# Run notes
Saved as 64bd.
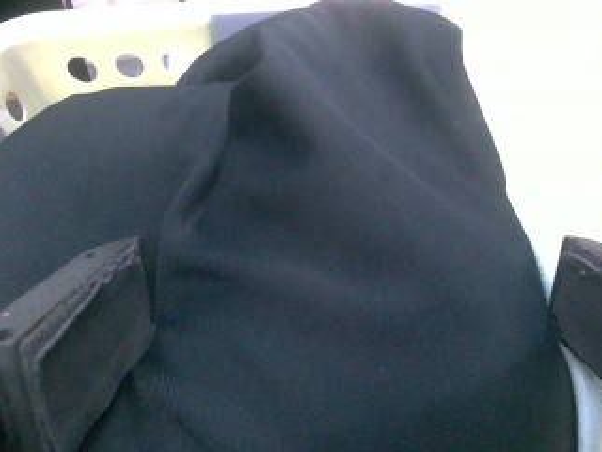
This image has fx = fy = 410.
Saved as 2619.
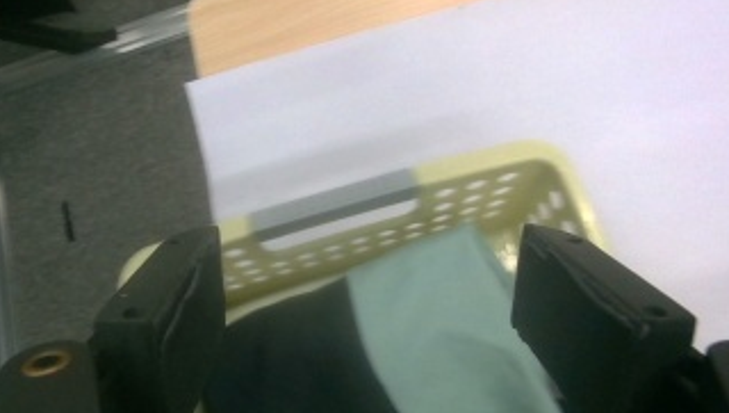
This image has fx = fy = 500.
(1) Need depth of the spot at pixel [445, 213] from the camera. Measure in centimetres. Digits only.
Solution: 25.8
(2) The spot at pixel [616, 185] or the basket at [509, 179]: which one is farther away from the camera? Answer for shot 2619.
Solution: spot at pixel [616, 185]
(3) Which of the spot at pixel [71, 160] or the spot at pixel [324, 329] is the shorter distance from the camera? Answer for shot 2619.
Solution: spot at pixel [324, 329]
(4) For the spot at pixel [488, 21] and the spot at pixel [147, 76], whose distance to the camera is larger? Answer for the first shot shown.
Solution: spot at pixel [488, 21]
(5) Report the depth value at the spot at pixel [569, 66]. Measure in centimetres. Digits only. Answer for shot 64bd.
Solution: 25.3
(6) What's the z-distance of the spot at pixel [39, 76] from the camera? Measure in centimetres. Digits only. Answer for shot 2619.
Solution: 115.8
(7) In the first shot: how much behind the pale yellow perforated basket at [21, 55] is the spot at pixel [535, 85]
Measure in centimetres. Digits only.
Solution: 11.7
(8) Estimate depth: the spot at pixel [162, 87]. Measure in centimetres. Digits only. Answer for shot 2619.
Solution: 113.2
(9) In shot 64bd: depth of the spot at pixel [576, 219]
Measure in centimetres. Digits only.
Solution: 18.7
